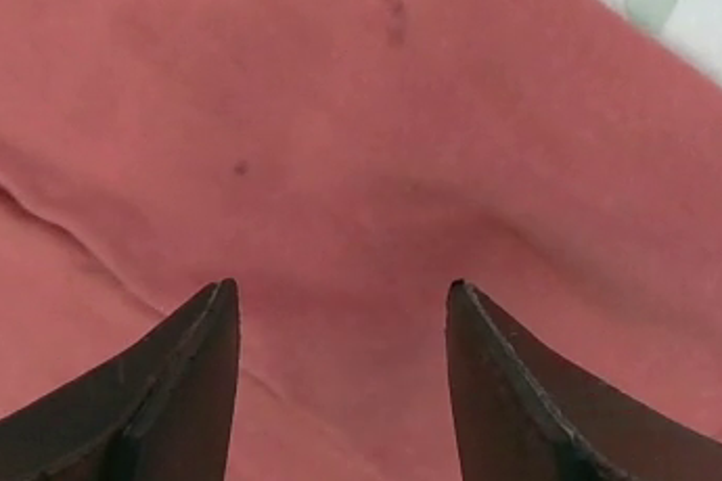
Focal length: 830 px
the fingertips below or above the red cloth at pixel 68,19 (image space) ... below
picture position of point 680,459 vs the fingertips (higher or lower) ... lower
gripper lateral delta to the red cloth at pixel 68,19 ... 66 mm to the left
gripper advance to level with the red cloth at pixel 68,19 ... 80 mm
